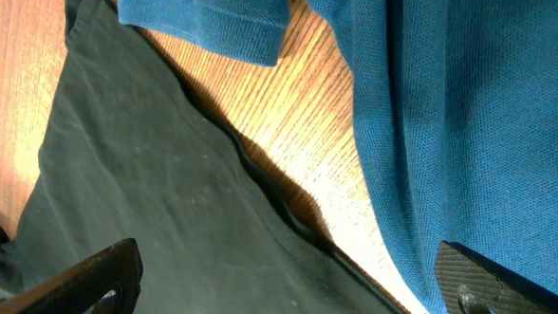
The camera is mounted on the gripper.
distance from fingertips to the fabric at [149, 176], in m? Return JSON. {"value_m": 0.172}
